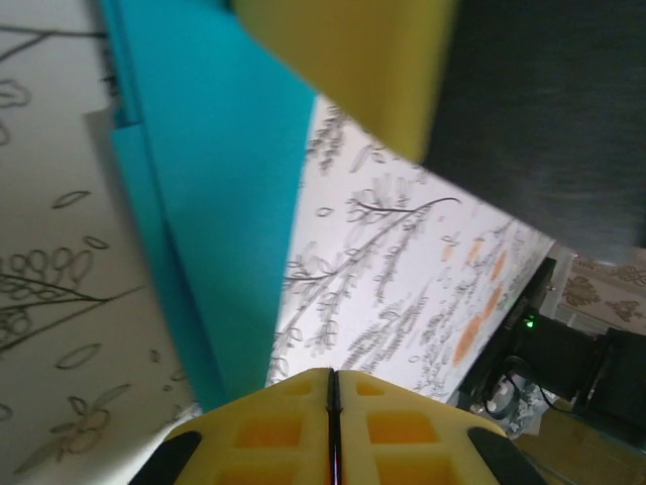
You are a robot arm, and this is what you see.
In this photo, of point (225, 324) and point (374, 234), the more distant one is point (374, 234).
The distance between the lens and point (365, 220) is 11.9 cm.
Point (169, 224) sits 6.8 cm from the camera.
The distance between the lens and point (183, 132) is 6.4 cm.
In camera coordinates, point (450, 187) has a depth of 15.8 cm.
From the viewpoint of this photo, point (303, 314) is 11.1 cm away.
The estimated distance from point (365, 220) to point (169, 224) is 6.4 cm.
The segment joining point (450, 187) and point (183, 132) has a length of 11.9 cm.
